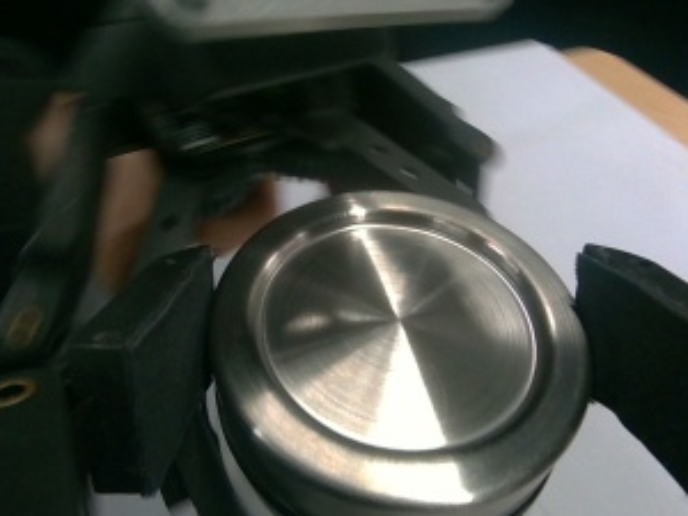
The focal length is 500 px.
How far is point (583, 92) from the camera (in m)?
0.502
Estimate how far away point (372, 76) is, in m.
0.142
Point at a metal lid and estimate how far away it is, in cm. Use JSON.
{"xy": [400, 347], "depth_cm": 8.1}
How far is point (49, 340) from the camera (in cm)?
9.8
